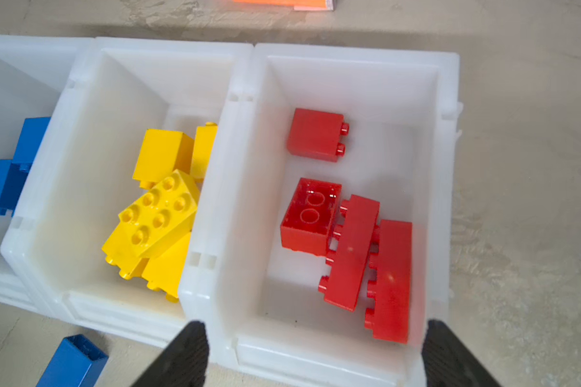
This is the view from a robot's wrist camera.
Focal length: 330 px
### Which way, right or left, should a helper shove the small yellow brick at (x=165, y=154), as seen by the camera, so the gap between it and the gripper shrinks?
Right.

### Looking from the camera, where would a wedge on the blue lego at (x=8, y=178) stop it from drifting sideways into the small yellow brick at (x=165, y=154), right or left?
Right.

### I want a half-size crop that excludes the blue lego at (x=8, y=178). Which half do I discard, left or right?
Left.

